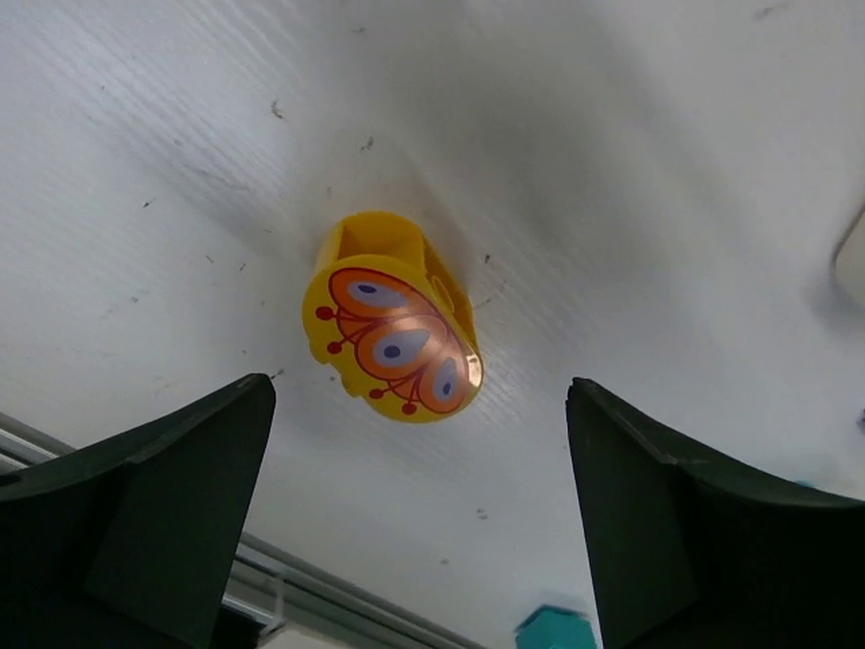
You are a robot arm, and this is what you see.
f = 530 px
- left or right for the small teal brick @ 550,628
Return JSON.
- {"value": "right"}
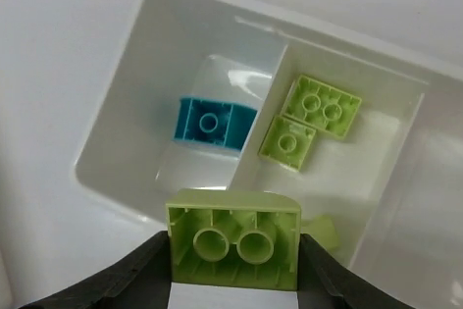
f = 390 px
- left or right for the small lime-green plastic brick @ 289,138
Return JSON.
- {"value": "right"}
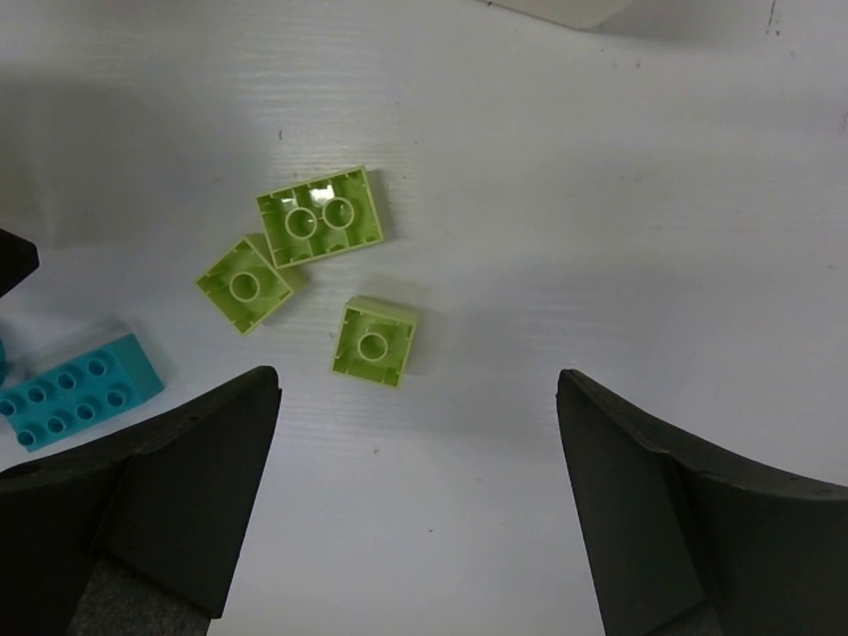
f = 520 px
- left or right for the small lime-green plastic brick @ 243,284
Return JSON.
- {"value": "left"}
